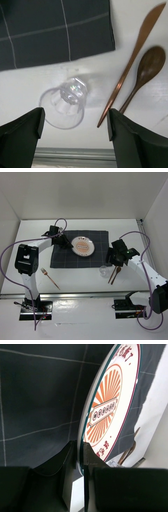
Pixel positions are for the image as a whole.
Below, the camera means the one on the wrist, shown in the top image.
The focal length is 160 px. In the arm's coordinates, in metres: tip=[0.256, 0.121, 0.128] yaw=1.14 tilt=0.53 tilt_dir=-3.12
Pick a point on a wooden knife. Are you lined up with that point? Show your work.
Wooden knife: at (132, 57)
Spot straight below the gripper: (96, 76)
Offset right in the picture ≈ 0.053 m
Offset up in the picture ≈ 0.034 m
Picture right, in the arm's axes = (cos(yaw), sin(yaw)) = (cos(1.14), sin(1.14)) = (0.418, 0.909)
Picture up, in the arm's axes = (-sin(yaw), cos(yaw)) = (-0.909, 0.418)
Move = offset right × picture right + offset up × picture up = 0.053 × (0.418, 0.909) + 0.034 × (-0.909, 0.418) = (-0.009, 0.062) m
Goal = tip + move = (0.256, 0.121) + (-0.009, 0.062) = (0.247, 0.183) m
Distance to move = √((-0.009)² + 0.062²) = 0.063 m
Lined up (within 0.02 m)? 0.063 ≥ 0.02, so no
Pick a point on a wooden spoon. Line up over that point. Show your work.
Wooden spoon: at (147, 71)
Spot straight below the gripper: (96, 76)
Offset right in the picture ≈ 0.074 m
Offset up in the picture ≈ 0.018 m
Picture right, in the arm's axes = (cos(yaw), sin(yaw)) = (cos(1.14), sin(1.14)) = (0.418, 0.909)
Picture up, in the arm's axes = (-sin(yaw), cos(yaw)) = (-0.909, 0.418)
Move = offset right × picture right + offset up × picture up = 0.074 × (0.418, 0.909) + 0.018 × (-0.909, 0.418) = (0.015, 0.075) m
Goal = tip + move = (0.256, 0.121) + (0.015, 0.075) = (0.271, 0.196) m
Distance to move = √(0.015² + 0.075²) = 0.076 m
Already lined up (within 0.02 m)? 0.076 ≥ 0.02, so no
